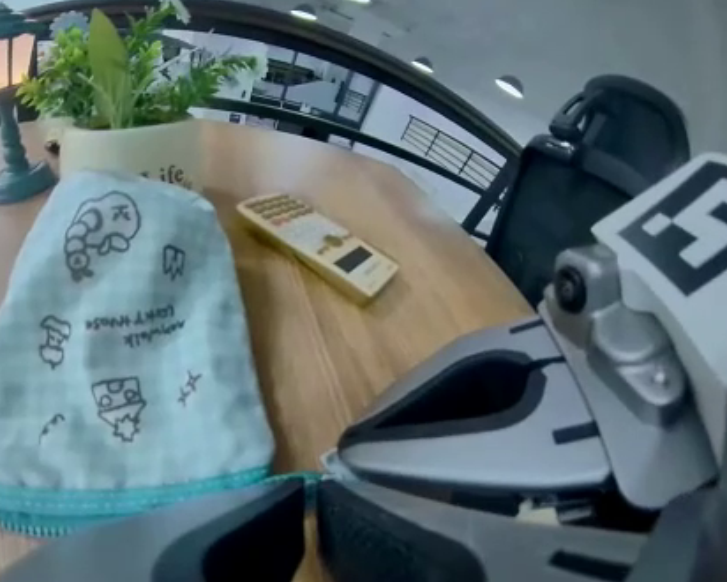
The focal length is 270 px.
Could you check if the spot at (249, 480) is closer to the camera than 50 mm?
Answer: No
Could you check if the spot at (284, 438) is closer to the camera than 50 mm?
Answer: No
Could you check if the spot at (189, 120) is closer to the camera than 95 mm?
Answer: No
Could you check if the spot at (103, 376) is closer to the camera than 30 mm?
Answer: No
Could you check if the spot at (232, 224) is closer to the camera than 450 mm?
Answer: Yes
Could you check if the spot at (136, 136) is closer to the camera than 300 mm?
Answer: Yes
